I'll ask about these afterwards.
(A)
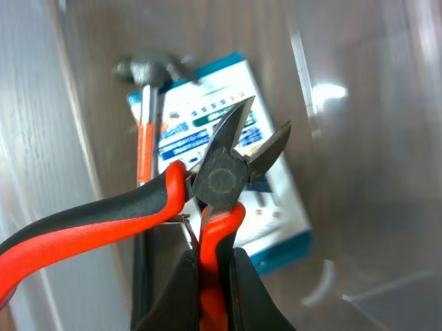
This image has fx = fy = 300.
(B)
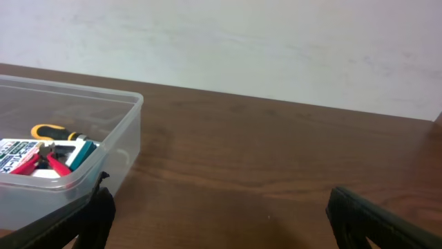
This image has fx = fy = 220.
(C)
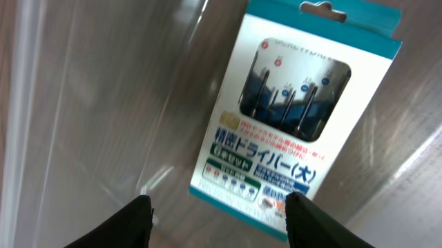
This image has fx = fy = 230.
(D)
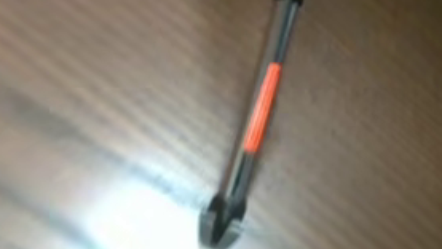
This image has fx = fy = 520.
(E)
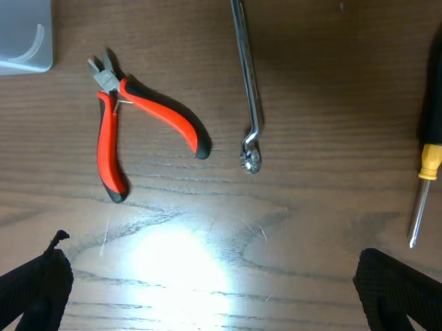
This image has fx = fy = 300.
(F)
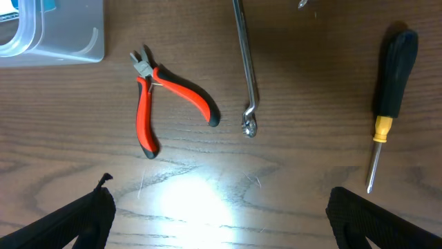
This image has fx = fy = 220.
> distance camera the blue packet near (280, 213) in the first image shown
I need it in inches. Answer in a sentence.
Relative to the camera, the blue packet near (280, 213) in the first image shown sits at a depth of 7.8 inches.
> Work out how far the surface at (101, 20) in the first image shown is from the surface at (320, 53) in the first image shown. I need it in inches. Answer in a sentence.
distance from the surface at (101, 20) in the first image shown to the surface at (320, 53) in the first image shown is roughly 6.3 inches
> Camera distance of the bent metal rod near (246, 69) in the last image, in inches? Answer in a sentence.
The camera sees the bent metal rod near (246, 69) in the last image at a depth of 8.5 inches.
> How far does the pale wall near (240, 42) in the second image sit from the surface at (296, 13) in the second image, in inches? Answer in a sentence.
The 3D distance between the surface at (296, 13) in the second image and the pale wall near (240, 42) in the second image comes to 5.1 inches.
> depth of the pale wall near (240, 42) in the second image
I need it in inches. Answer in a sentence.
The distance from the camera to the pale wall near (240, 42) in the second image is 20.6 inches.
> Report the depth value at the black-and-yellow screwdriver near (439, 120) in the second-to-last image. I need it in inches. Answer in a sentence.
The z-distance from the camera to the black-and-yellow screwdriver near (439, 120) in the second-to-last image is 7.8 inches.
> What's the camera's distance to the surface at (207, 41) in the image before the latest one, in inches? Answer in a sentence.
As far as I can tell, the surface at (207, 41) in the image before the latest one is 8.4 inches from the camera.
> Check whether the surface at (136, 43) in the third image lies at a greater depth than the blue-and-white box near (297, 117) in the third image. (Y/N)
Y.
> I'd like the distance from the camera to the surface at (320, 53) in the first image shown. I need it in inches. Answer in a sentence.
The distance between the lens and the surface at (320, 53) in the first image shown is 9.0 inches.
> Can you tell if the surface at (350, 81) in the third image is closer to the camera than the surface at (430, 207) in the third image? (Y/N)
Y.
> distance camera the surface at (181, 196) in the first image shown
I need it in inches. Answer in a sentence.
The distance between the lens and the surface at (181, 196) in the first image shown is 3.1 inches.
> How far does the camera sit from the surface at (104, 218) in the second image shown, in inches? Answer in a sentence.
The surface at (104, 218) in the second image shown lies at roughly 3.5 inches from the camera.
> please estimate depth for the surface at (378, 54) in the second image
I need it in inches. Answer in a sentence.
The surface at (378, 54) in the second image lies at roughly 20.2 inches from the camera.
